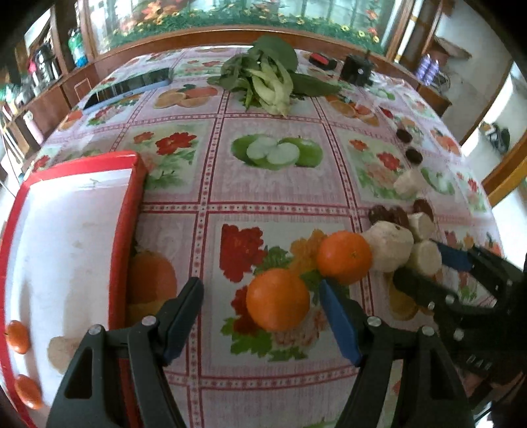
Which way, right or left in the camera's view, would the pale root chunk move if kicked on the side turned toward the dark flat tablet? Right
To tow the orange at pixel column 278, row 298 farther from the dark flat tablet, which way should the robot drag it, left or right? Right
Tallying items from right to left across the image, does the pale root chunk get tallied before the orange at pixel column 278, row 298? Yes
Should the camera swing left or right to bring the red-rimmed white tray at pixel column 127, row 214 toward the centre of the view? Left
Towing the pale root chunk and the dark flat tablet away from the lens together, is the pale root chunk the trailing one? Yes
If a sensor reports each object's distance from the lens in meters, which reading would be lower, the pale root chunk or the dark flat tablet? The pale root chunk
